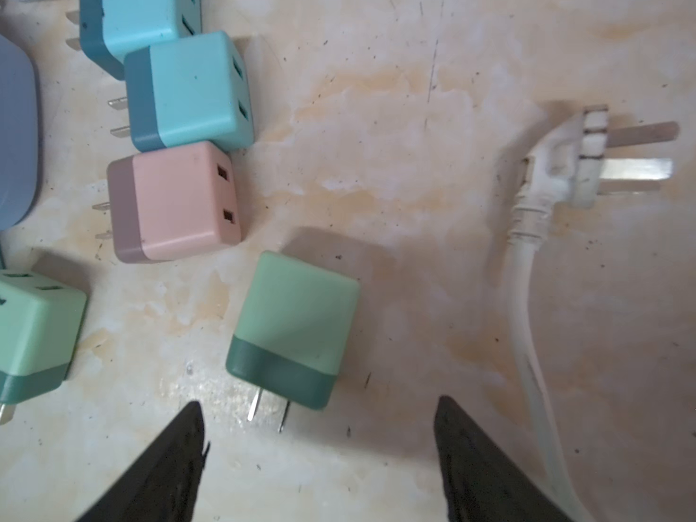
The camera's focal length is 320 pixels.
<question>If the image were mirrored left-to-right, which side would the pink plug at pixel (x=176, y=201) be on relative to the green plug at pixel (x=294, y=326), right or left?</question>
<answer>right</answer>
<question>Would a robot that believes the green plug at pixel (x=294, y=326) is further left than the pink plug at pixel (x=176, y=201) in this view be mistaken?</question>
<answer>yes</answer>
